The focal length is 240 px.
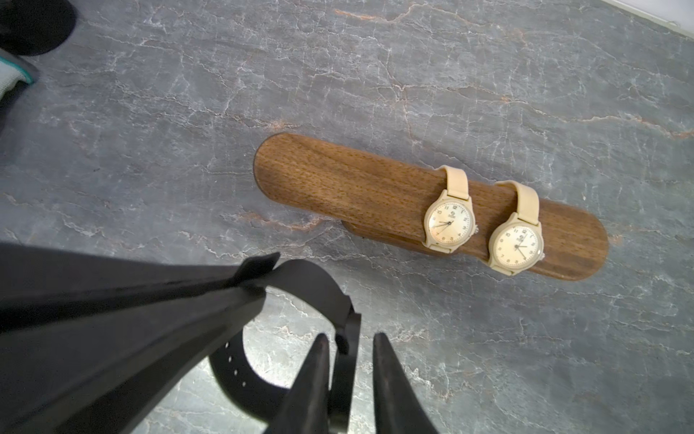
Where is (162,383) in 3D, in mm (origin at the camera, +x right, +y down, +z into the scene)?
(-52, 45, 68)

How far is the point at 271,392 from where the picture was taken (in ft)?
0.345

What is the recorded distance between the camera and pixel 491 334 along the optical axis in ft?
0.758

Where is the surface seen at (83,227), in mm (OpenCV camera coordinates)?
(-265, 15, 242)

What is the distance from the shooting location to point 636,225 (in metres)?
0.262

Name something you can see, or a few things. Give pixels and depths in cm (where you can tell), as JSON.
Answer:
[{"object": "black watch", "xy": [312, 286]}, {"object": "stand", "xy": [357, 188], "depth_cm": 17.1}]

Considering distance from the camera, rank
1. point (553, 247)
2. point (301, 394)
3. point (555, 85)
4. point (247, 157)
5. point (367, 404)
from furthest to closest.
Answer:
point (555, 85), point (247, 157), point (367, 404), point (553, 247), point (301, 394)

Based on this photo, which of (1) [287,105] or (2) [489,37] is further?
(2) [489,37]

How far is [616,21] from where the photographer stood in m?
0.329

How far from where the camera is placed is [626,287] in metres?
0.246

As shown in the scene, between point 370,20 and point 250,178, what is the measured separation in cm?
24.4

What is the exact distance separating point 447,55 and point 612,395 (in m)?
0.368

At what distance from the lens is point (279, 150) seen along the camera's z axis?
176mm

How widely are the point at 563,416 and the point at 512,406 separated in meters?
0.047

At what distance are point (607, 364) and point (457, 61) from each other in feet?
1.101

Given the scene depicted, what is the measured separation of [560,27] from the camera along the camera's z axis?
1.059 ft

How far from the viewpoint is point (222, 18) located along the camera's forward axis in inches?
12.10

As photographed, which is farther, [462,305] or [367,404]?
[462,305]
